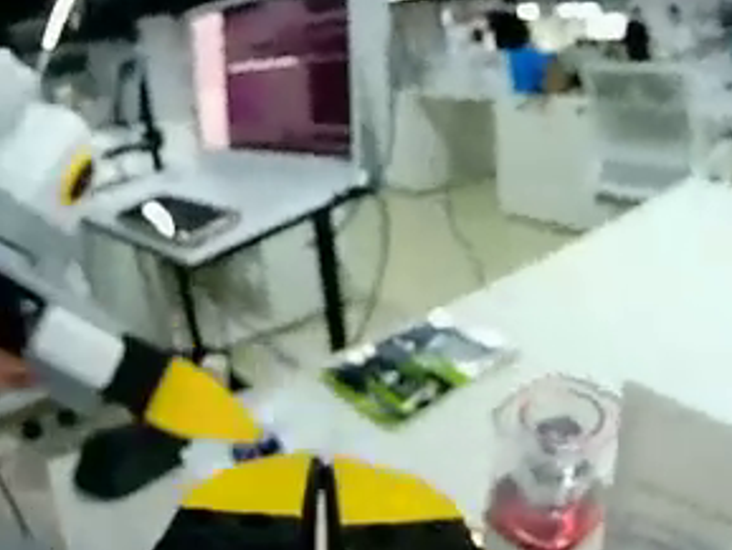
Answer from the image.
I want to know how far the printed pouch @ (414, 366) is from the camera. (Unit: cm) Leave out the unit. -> 49.2
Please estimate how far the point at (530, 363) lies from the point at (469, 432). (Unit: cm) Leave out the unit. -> 11.1
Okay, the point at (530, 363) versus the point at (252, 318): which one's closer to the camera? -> point at (530, 363)
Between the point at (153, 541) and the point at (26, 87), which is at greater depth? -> point at (153, 541)
